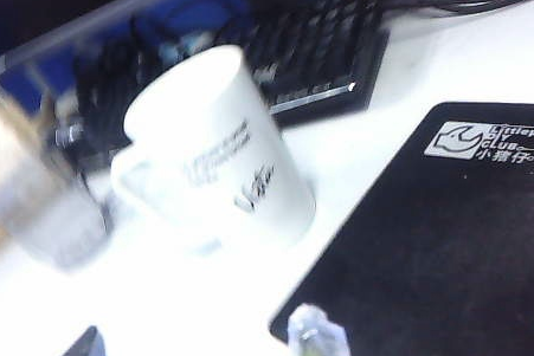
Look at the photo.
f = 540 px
Give me the range from the camera to the cup at pixel (201,130). Roughly is fine. -> The cup at pixel (201,130) sits about 30 centimeters away.
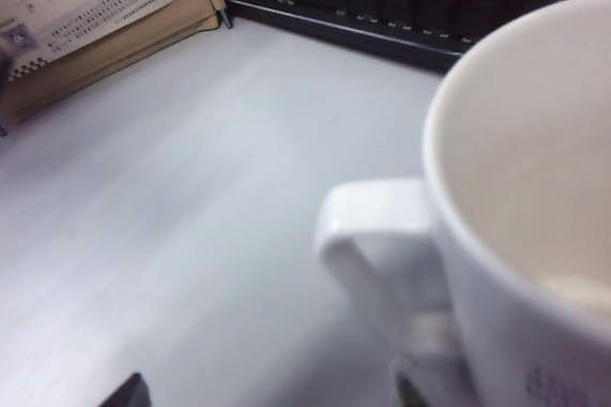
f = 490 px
Give me the range from the camera to the cup. Roughly is fine. -> The cup sits about 8 centimeters away.
